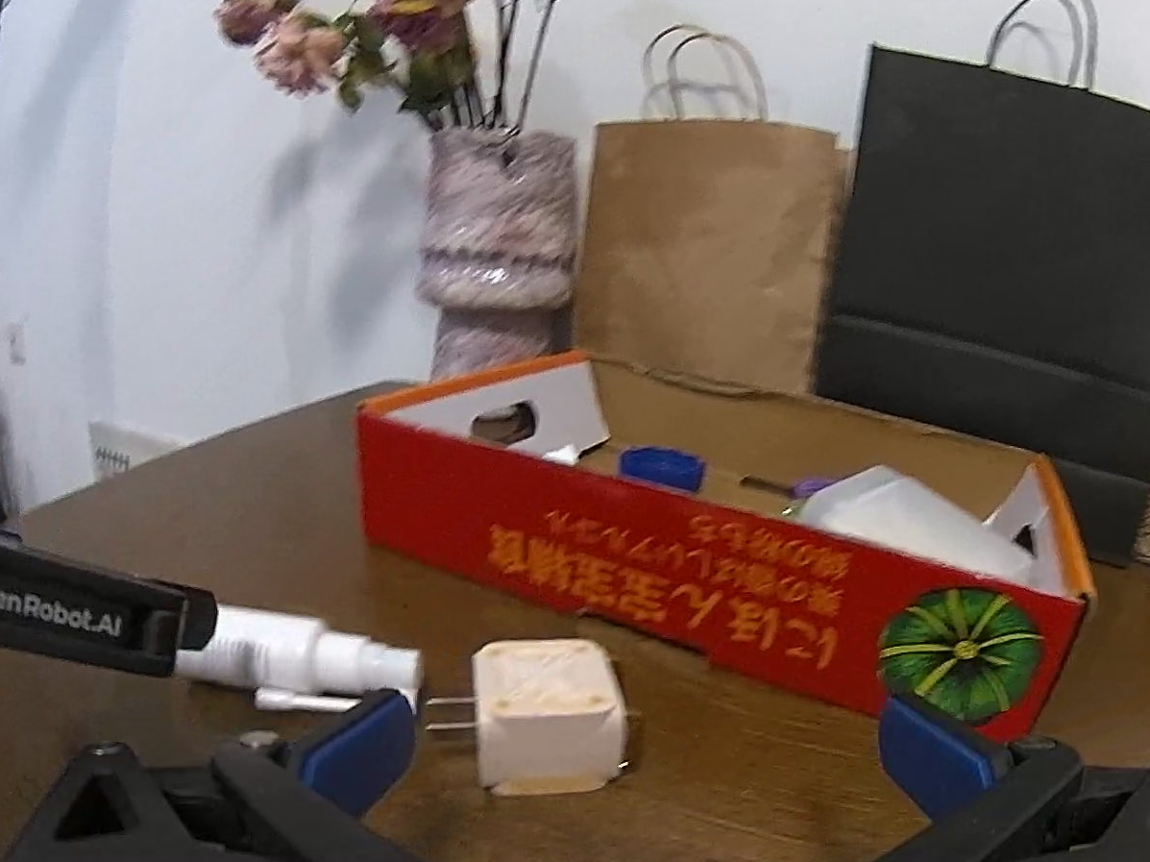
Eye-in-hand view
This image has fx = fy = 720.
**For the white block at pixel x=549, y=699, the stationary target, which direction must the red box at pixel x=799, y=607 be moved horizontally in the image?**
left

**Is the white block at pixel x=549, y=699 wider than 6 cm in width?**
no

